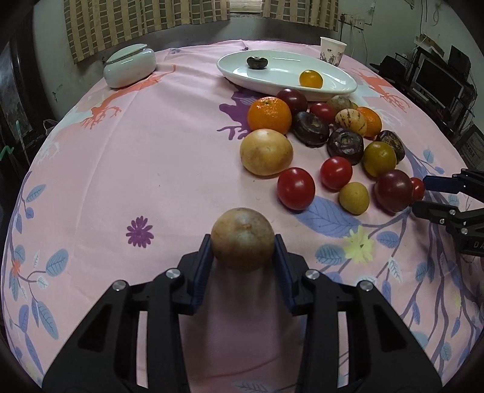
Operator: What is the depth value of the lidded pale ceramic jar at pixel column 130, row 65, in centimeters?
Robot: 28.4cm.
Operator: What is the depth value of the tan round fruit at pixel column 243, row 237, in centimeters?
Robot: 9.7cm.
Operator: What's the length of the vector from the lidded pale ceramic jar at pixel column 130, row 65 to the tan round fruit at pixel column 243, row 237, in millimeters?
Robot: 432mm.
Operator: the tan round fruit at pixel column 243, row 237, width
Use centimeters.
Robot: 3.6cm.
